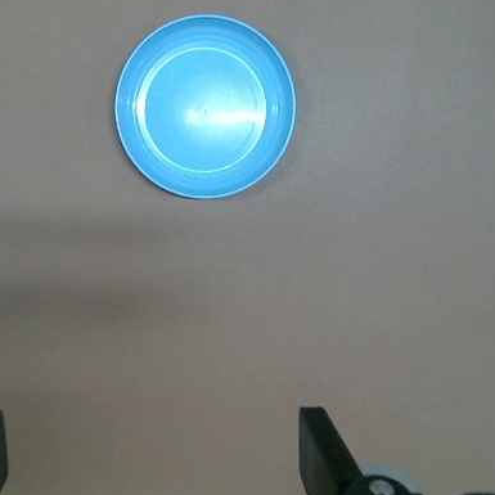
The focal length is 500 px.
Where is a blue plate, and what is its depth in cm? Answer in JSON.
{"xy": [205, 94], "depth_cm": 55.9}
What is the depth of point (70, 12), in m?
0.551
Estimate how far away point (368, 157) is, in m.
0.569
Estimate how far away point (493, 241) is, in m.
0.581
